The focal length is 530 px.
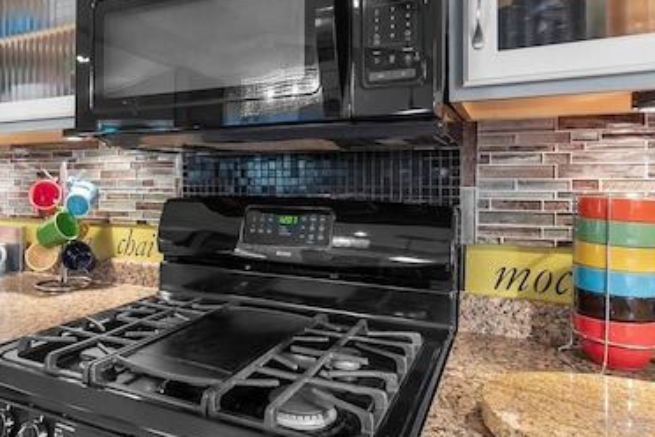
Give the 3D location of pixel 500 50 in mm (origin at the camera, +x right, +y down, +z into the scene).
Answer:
(298, -295, 926)

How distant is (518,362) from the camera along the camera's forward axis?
105 cm

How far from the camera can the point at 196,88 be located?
1072 mm

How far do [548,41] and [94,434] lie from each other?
96cm

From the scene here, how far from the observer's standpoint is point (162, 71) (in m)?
1.11

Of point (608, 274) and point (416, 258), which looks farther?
point (416, 258)

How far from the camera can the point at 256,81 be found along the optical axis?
3.34 feet

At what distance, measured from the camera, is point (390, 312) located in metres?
1.21

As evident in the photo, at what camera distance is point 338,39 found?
0.95m

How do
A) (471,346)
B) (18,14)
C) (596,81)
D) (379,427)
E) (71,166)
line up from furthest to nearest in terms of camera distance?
(71,166) → (18,14) → (471,346) → (596,81) → (379,427)

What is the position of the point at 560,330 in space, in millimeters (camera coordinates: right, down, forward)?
(475, 225, 1171)

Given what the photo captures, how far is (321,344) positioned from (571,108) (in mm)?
673

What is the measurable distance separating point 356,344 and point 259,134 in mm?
451

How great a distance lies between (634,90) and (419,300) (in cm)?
57

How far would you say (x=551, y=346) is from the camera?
3.81 ft

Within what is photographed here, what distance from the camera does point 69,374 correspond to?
2.82 feet

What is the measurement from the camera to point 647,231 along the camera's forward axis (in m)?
0.99

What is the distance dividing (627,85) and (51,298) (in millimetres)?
1441

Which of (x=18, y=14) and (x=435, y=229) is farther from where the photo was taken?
(x=18, y=14)

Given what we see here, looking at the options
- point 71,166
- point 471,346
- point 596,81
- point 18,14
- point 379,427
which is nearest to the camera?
point 379,427

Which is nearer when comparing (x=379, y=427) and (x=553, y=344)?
(x=379, y=427)

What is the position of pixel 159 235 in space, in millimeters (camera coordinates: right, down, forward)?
(-471, 44, 1436)

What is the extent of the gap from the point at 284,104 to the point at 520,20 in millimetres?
440
